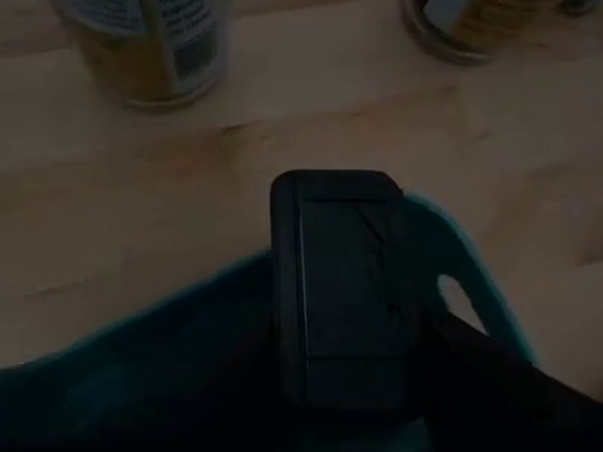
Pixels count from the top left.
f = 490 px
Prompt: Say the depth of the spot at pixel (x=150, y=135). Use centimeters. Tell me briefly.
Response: 19.5 cm, roughly.

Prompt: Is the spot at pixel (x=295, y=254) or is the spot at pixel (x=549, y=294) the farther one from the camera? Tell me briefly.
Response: The spot at pixel (x=549, y=294) is farther.

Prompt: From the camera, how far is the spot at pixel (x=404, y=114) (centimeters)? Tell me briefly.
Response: The camera is 21.6 cm from the spot at pixel (x=404, y=114).

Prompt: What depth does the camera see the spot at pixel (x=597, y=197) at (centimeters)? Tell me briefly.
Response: Roughly 22.5 cm from the viewpoint.

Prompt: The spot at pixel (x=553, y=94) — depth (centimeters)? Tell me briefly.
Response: Roughly 23.1 cm from the viewpoint.

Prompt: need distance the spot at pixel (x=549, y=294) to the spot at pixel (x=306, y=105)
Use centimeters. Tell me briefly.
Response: Close to 13.3 cm.

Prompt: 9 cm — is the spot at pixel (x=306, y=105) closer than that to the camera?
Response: nope

